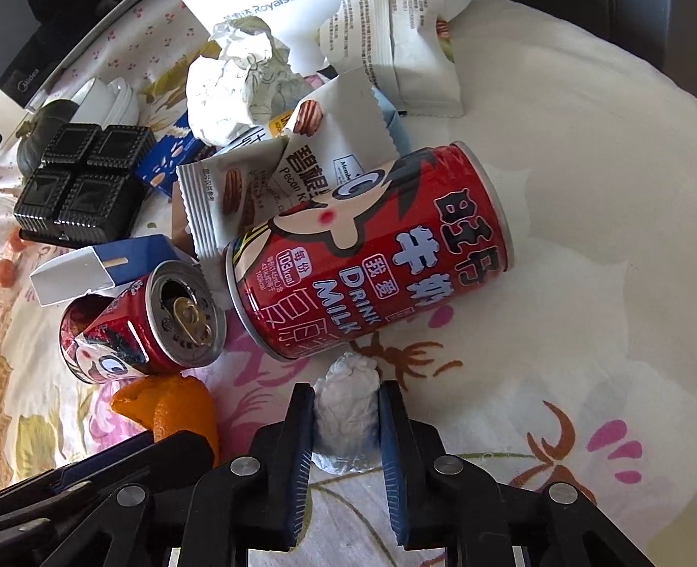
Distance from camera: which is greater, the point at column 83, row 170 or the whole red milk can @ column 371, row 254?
the point at column 83, row 170

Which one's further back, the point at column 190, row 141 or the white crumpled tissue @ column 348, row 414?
the point at column 190, row 141

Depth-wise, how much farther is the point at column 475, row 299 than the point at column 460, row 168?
3 centimeters

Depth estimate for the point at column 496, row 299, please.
13 centimeters

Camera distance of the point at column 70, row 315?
15 centimeters

